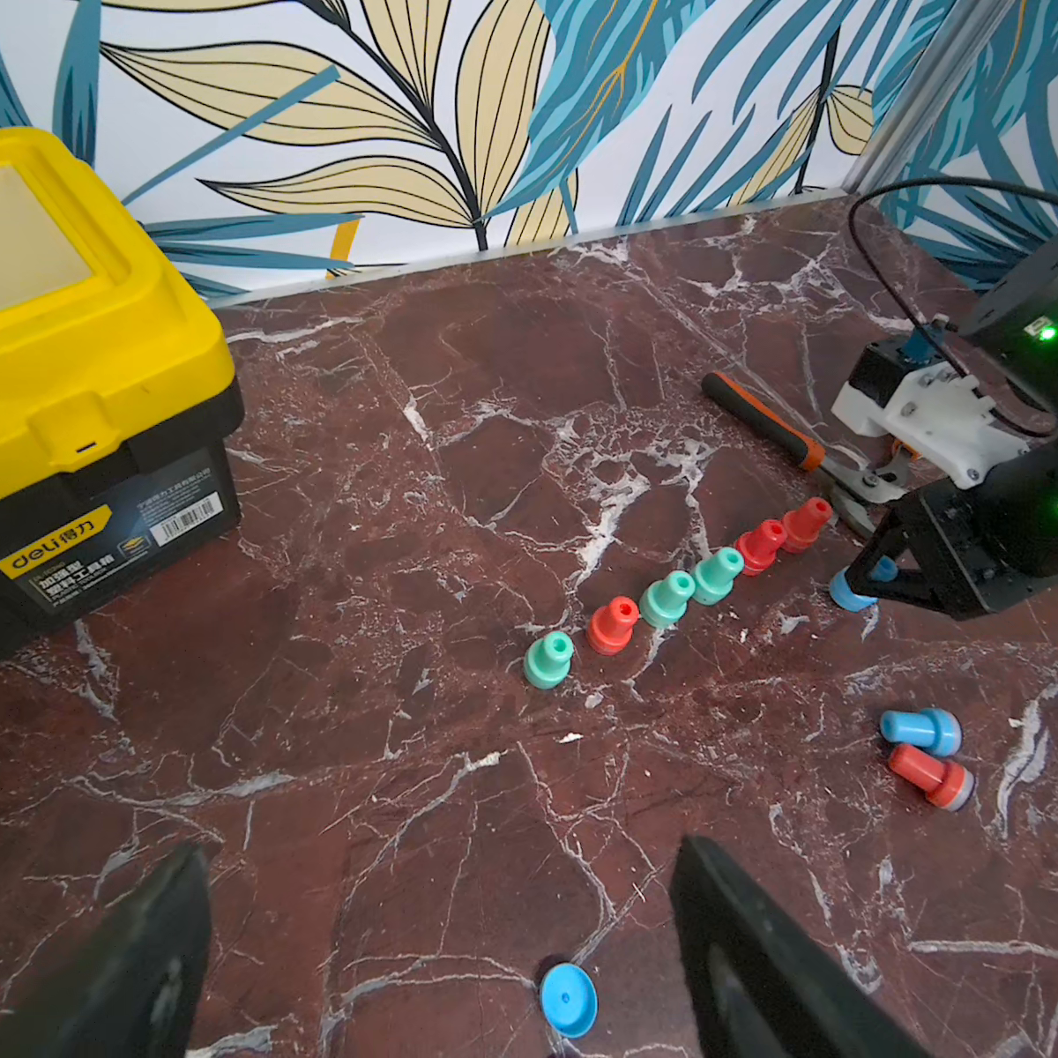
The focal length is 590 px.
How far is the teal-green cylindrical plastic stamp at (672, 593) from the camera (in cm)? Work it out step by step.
Physical size ≈ 3.9 cm
Opposite edges: (645, 621), (690, 576)
Size in the image = sqrt((690 - 645)^2 + (621 - 576)^2) = 64 px
Depth = focal length * physical size / size in the image = 590 * 3.9 / 64 = 36.0 cm
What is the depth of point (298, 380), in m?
0.473
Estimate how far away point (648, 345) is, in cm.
54.1
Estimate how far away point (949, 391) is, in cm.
32.8
